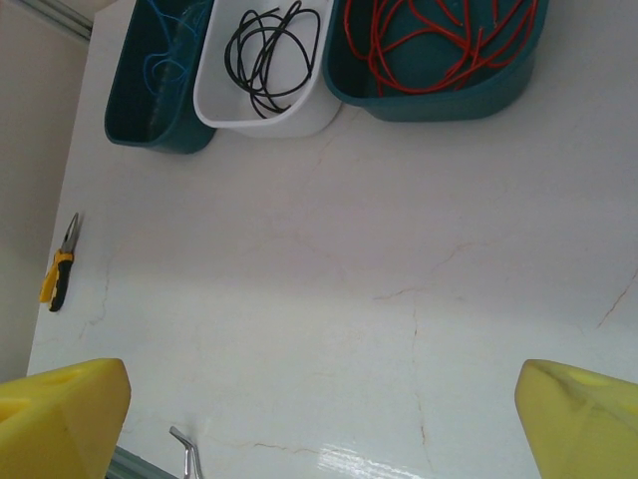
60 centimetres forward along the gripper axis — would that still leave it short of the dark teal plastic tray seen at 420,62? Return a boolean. false
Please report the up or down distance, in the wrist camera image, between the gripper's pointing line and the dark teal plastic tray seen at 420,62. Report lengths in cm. up 5.7 centimetres
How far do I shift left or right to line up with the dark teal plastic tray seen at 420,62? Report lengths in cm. right 8.7 centimetres
